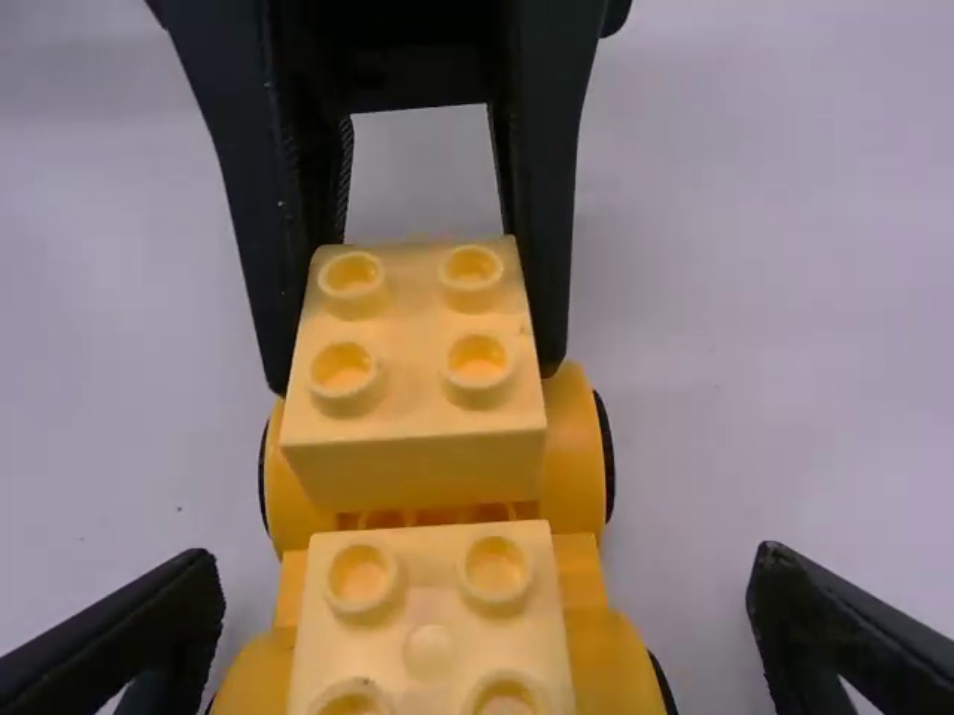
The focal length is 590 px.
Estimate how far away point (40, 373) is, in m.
0.150
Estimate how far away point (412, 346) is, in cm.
8.1
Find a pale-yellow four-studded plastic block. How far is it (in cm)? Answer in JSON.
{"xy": [413, 423], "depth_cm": 7.4}
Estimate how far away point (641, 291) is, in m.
0.163
